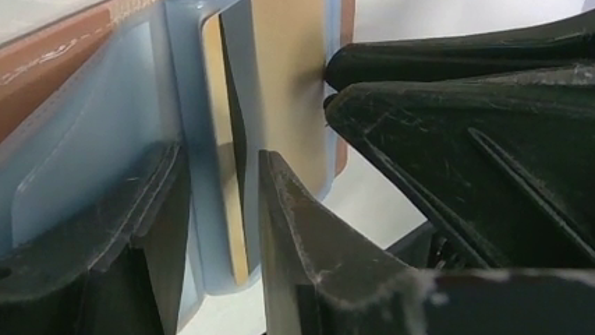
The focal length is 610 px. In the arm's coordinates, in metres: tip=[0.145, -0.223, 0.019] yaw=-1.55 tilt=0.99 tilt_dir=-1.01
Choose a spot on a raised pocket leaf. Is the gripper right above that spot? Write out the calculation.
Raised pocket leaf: pixel (198, 99)
Where the gripper would land: (208, 154)
Gap right in the picture ≈ -0.002 m
Gap up in the picture ≈ 0.015 m
Picture right, in the arm's axes = (cos(yaw), sin(yaw)) = (cos(-1.55), sin(-1.55)) = (0.021, -1.000)
Picture up, in the arm's axes = (-sin(yaw), cos(yaw)) = (1.000, 0.021)
Move = gap right × picture right + gap up × picture up = -0.002 × (0.021, -1.000) + 0.015 × (1.000, 0.021) = (0.015, 0.002) m
New position = tip + move = (0.145, -0.223) + (0.015, 0.002) = (0.160, -0.221) m
Length of the move = √(0.015² + 0.002²) = 0.015 m
Lined up (within 0.02 m)? 0.015 < 0.02, so yes
